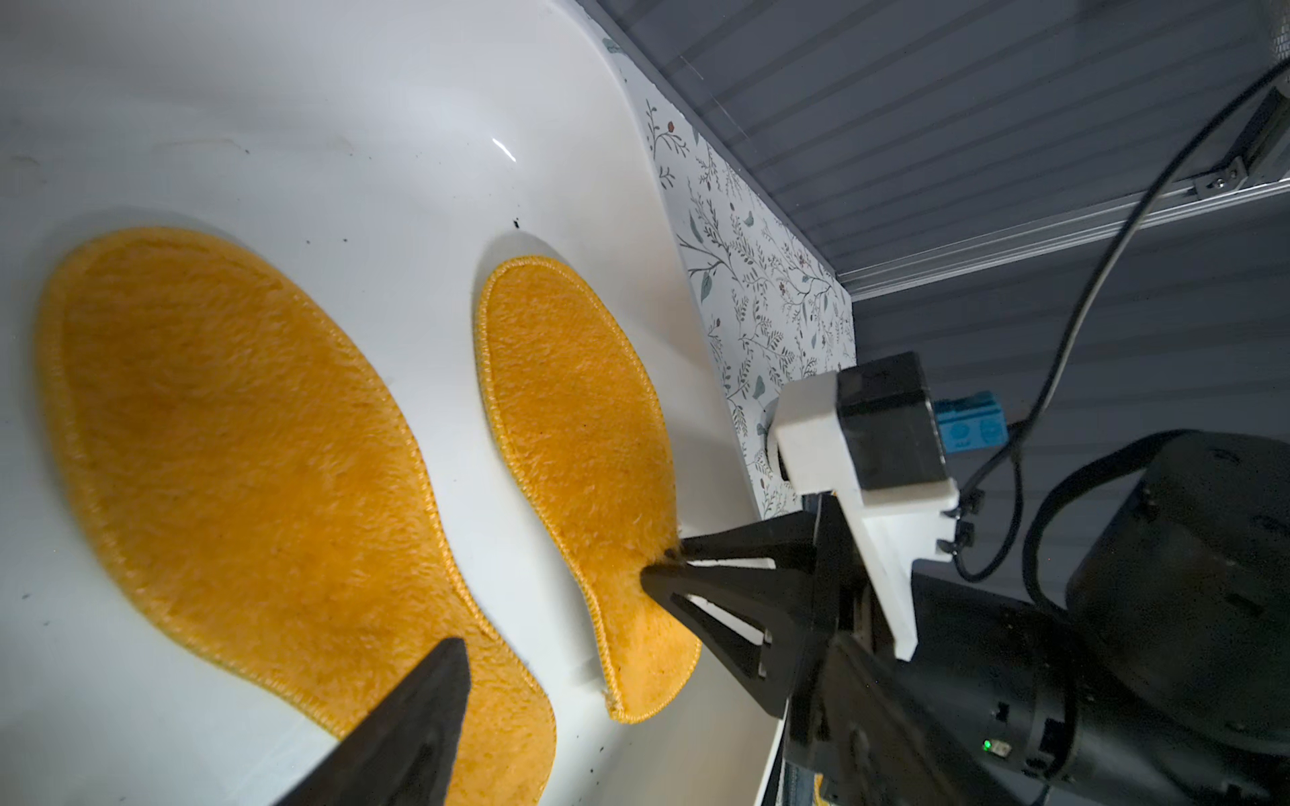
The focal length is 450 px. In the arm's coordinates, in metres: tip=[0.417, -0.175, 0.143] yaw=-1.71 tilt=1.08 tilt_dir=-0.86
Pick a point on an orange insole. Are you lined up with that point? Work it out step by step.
Orange insole: at (244, 468)
Spot straight below the gripper: (406, 607)
Offset right in the picture: about -0.052 m
Offset up in the picture: about 0.041 m
Picture right, in the arm's axes = (cos(yaw), sin(yaw)) = (cos(-1.71), sin(-1.71)) = (-0.139, -0.990)
Picture up, in the arm's axes = (-sin(yaw), cos(yaw)) = (0.990, -0.139)
Move = offset right * picture right + offset up * picture up = -0.052 * (-0.139, -0.990) + 0.041 * (0.990, -0.139) = (0.048, 0.046) m
Target = tip + move = (0.417, -0.175) + (0.048, 0.046) = (0.465, -0.129) m
Length of the move = sqrt(0.048^2 + 0.046^2) = 0.066 m
Lined up (within 0.02 m)? 0.066 >= 0.02, so no
